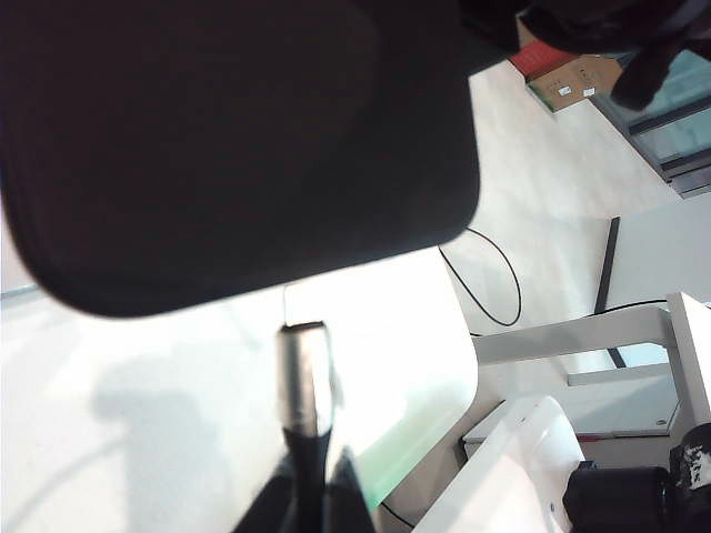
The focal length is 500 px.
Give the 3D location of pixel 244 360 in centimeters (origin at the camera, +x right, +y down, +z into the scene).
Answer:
(-6.7, 5.2, 28.2)

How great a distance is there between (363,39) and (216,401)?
22.2 centimetres

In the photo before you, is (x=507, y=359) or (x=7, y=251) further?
(x=507, y=359)

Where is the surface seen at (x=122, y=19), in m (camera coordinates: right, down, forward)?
(-0.030, -0.031, 0.064)

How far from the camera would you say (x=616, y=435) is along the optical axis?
138.7cm

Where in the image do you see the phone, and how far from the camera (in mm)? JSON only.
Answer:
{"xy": [223, 146], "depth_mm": 72}

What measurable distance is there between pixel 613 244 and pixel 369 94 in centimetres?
337.2

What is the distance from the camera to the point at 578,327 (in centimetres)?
107.7

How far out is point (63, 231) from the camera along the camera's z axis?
2.40 inches

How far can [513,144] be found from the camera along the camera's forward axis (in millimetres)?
2408

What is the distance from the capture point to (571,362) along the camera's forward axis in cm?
220.6

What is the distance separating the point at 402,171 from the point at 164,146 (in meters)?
0.04

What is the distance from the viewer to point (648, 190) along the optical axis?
438.3 centimetres

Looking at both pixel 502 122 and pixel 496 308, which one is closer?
pixel 496 308

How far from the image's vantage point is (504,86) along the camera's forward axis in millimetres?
2519

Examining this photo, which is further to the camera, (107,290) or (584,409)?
(584,409)

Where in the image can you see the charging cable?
(306,379)

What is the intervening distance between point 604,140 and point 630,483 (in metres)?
3.86

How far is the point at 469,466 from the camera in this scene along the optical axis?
14.48 inches
